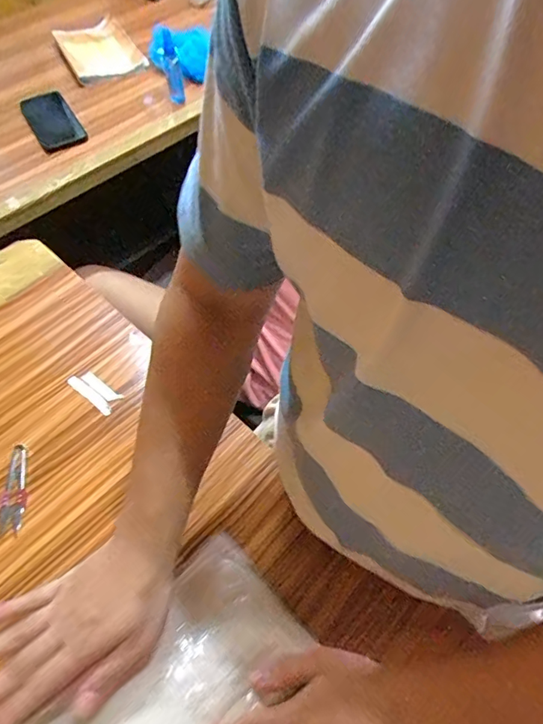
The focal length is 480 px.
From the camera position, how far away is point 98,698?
369mm

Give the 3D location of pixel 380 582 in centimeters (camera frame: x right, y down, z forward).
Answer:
(11.0, 22.3, 47.6)

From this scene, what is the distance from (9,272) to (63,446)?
30.4 centimetres

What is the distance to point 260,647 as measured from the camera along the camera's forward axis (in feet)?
1.388

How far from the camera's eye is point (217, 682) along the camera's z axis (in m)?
0.406

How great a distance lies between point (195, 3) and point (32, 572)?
4.071 feet

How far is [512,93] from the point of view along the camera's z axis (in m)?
0.159

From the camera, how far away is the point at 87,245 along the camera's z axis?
0.938 m

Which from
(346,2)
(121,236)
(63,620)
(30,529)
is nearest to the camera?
(346,2)

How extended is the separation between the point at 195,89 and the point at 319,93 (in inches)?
34.00

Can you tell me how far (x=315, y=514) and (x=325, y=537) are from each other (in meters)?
0.021

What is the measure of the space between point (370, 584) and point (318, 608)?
59 millimetres

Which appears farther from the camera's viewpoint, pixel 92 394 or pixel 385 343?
pixel 92 394

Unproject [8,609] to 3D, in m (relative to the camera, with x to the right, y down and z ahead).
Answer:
(-0.224, 0.210, 0.401)

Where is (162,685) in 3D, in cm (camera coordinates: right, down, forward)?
(-9.3, 27.6, 40.0)

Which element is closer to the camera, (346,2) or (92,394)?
(346,2)

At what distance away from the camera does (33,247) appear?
2.410 feet

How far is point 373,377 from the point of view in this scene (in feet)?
0.839

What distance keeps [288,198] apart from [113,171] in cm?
75.1

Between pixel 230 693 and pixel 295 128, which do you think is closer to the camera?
pixel 295 128

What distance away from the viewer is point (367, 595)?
1.539ft

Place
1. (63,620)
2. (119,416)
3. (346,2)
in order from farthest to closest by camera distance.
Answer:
(119,416) > (63,620) > (346,2)

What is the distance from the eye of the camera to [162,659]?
0.413 metres
